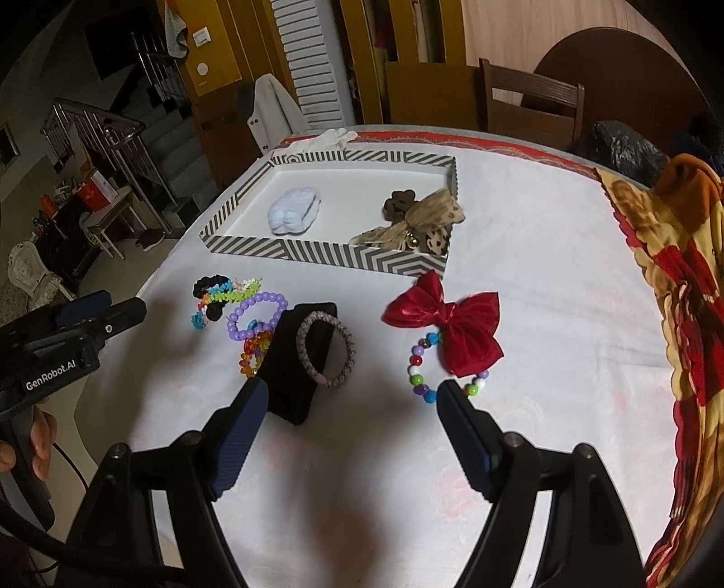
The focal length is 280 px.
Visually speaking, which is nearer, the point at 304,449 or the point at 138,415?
the point at 304,449

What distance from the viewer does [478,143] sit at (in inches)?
17.97

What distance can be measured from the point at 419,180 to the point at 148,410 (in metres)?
0.485

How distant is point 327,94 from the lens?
0.897m

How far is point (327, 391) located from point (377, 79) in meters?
1.128

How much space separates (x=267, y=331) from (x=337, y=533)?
0.191 meters

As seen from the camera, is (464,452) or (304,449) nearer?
(464,452)

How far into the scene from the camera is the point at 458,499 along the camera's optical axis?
16.2 centimetres

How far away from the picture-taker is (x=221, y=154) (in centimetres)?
99.4

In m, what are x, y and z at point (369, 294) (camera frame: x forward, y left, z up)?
(0.281, -0.021, 0.015)

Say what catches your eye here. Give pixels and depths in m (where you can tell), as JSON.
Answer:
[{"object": "multicoloured bead bracelet", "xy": [417, 367]}, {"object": "patterned cloth", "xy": [678, 294]}, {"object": "black band", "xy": [299, 362]}, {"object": "red bow", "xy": [448, 329], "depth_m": 0.226}, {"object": "braided ring", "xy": [326, 348]}]

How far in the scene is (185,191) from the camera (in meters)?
2.008

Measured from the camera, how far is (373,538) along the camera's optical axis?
15.6 centimetres

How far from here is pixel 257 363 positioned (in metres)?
0.250

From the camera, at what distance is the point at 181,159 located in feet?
6.621

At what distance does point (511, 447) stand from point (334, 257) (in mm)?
260

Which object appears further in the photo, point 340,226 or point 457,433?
point 340,226

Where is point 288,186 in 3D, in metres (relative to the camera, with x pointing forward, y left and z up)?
(0.437, 0.105, 0.213)
